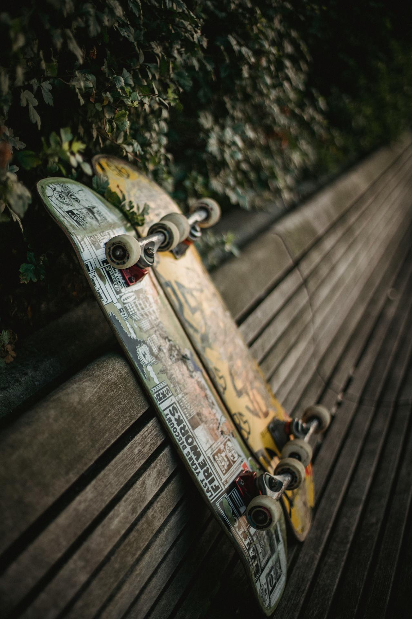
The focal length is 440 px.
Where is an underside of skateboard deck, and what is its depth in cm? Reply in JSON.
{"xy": [170, 379], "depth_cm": 67.4}
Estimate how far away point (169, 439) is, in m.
0.658
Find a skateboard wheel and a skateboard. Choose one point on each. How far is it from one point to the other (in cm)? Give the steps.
Skateboard wheel: pixel (263, 512), depth ≈ 63.3 cm
Skateboard: pixel (220, 337), depth ≈ 81.3 cm
Difference across the image ≈ 24.6 cm
Depth difference = 81.3 − 63.3 = 18.0 cm
Distance = √(difference across the image² + depth difference²) = √(24.6² + 18.0²) = 30.5 cm
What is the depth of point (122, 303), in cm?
66.0
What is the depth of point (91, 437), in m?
0.552
